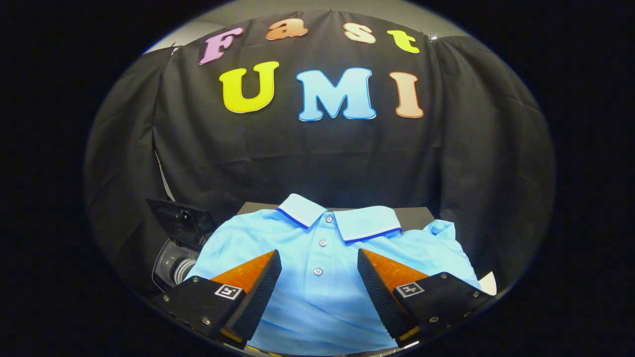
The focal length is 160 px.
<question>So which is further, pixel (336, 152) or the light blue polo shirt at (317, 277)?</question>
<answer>Pixel (336, 152) is more distant.</answer>
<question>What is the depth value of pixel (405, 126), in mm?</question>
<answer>It's about 674 mm away.</answer>
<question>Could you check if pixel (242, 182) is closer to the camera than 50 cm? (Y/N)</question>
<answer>N</answer>
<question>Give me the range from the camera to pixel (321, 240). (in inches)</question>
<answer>Looks like 7.4 in.</answer>
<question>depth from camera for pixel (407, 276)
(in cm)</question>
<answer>Its depth is about 8.6 cm.</answer>
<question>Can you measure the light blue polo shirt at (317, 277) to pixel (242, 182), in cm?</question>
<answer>My estimate is 83.2 cm.</answer>
